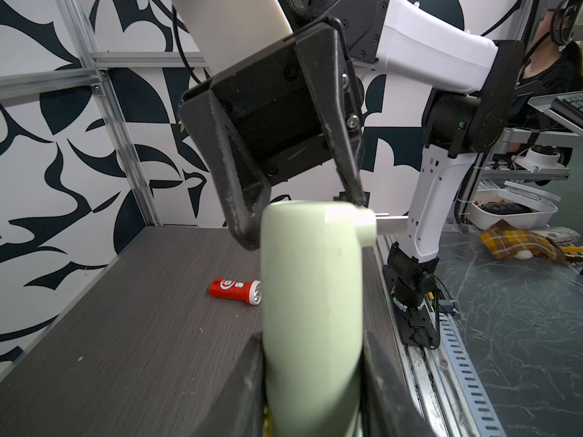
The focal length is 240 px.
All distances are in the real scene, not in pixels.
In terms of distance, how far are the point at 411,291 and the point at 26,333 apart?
31.17 inches

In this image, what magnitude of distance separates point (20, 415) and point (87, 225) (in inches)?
15.17

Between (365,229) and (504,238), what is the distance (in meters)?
0.80

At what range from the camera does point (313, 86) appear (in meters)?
0.11

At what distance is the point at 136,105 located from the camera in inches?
28.24

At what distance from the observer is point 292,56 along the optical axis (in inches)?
4.76

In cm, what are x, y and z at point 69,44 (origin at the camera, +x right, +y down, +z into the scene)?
(-52.2, -38.5, 60.5)

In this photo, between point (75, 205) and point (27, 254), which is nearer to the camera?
point (27, 254)

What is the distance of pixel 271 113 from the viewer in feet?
0.47

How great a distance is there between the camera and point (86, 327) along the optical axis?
0.56 meters

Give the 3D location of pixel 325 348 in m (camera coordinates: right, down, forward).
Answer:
(0.011, 0.036, 0.073)

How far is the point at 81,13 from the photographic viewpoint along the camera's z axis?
0.60 meters

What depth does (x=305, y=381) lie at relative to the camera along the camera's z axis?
74 millimetres

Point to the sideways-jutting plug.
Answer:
[386, 224]

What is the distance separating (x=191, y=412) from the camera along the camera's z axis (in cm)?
41.5

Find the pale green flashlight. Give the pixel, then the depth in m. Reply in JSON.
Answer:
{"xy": [311, 287], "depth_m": 0.073}

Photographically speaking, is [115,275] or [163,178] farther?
[163,178]

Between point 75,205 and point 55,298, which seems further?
point 75,205

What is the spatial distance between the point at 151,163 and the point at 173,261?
12.55 inches
